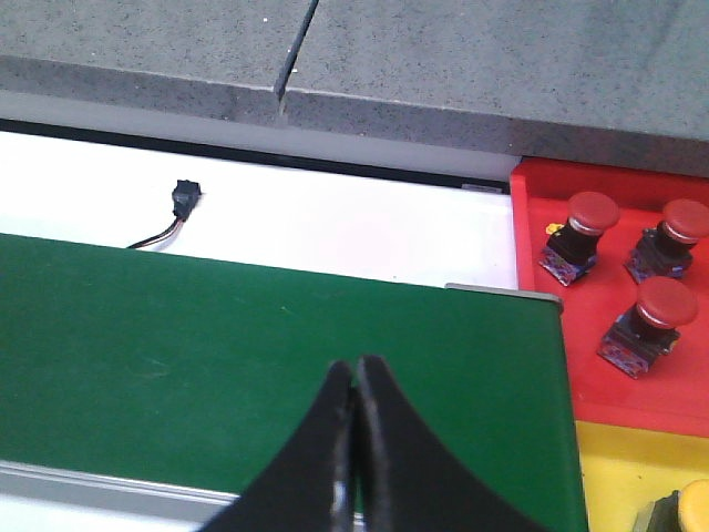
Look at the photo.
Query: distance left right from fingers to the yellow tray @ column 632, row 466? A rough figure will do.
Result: right 18 centimetres
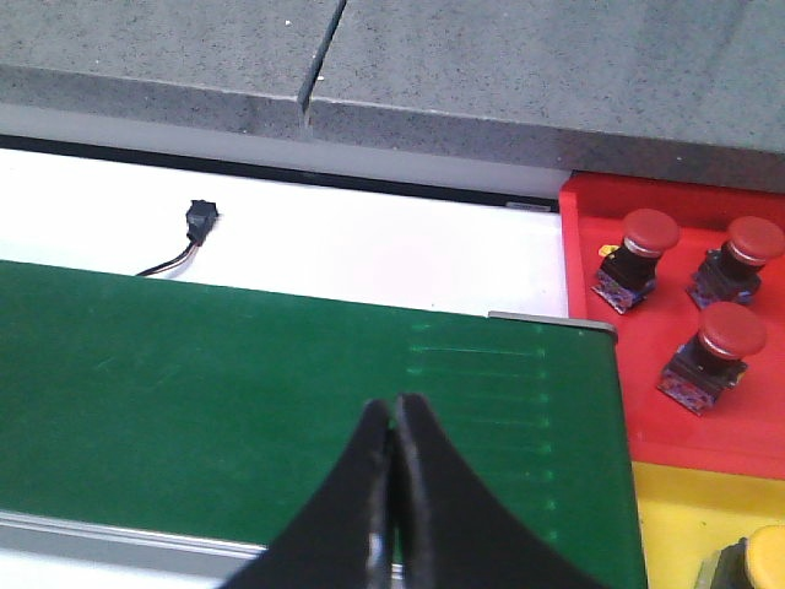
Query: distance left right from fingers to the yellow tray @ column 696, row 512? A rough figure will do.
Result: right 18 centimetres
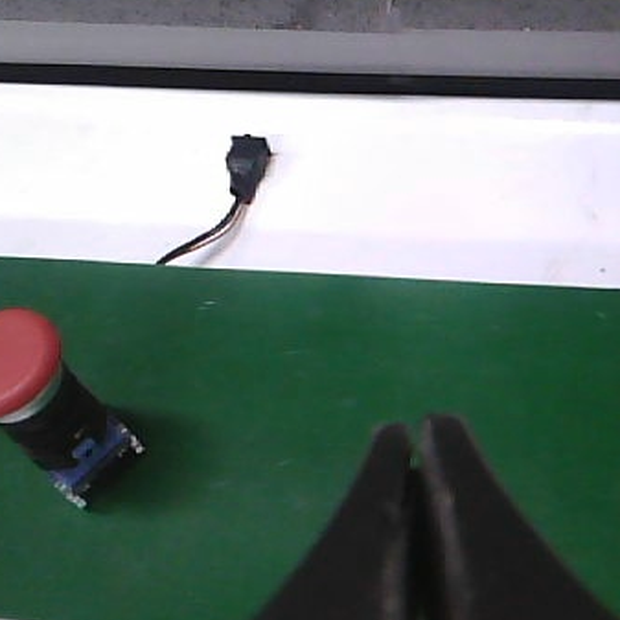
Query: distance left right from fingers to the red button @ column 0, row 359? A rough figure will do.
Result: left 12 centimetres
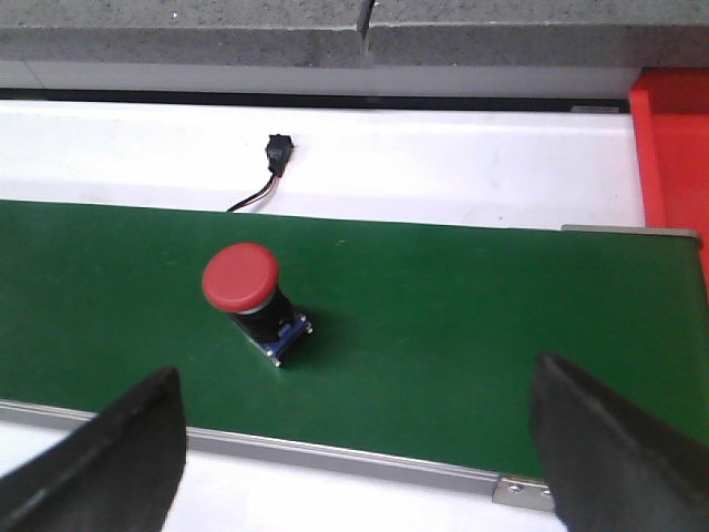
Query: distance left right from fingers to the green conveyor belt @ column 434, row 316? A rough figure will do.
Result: right 4 centimetres
